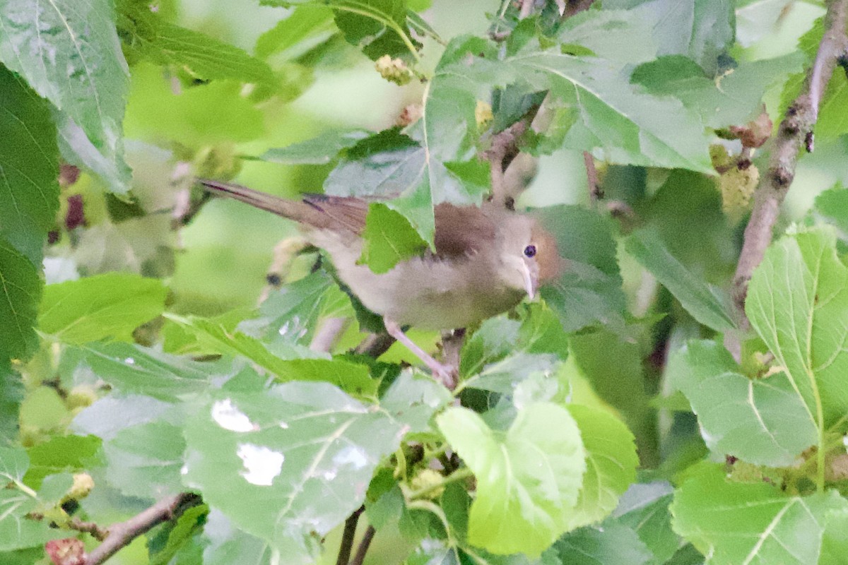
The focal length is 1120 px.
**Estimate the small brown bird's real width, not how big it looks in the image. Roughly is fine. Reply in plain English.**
Approximately 5 cm.

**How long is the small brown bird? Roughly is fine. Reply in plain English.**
13 cm end to end.

